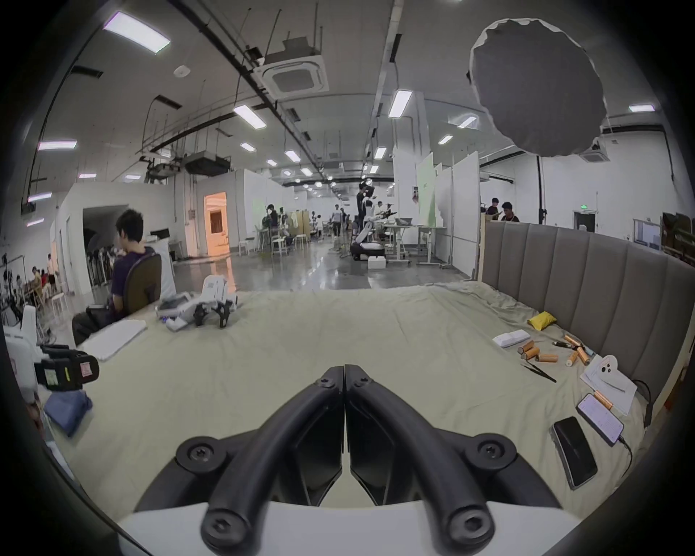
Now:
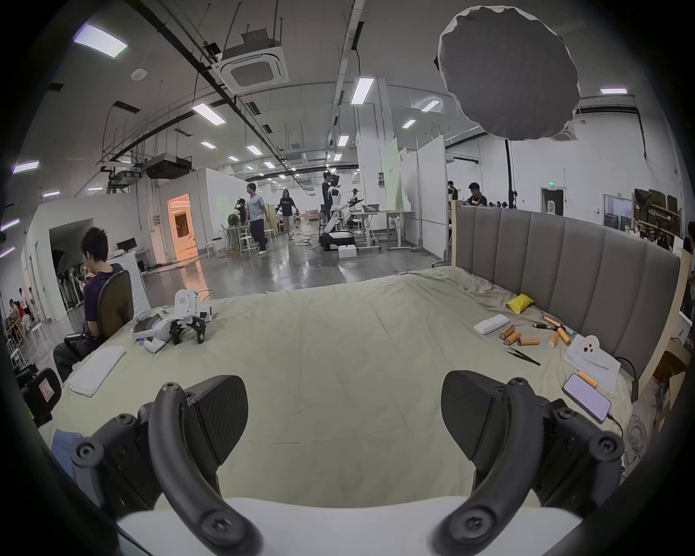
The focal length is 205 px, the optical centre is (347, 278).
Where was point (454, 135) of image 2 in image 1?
[490, 153]
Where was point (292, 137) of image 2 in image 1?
[330, 146]
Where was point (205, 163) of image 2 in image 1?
[243, 164]
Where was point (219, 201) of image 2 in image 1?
[255, 202]
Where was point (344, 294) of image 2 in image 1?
[367, 298]
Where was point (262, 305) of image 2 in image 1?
[287, 300]
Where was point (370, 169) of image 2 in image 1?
[405, 184]
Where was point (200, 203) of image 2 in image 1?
[236, 202]
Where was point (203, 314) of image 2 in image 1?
[229, 302]
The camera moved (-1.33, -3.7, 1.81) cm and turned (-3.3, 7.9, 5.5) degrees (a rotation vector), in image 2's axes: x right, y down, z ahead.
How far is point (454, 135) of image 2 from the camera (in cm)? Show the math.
Match in image 1: (490, 153)
Lens distortion: too large to triangulate
Depth ~ 617.9 cm
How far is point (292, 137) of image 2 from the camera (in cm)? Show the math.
Match in image 1: (330, 146)
Lens distortion: too large to triangulate
Depth ~ 634.1 cm
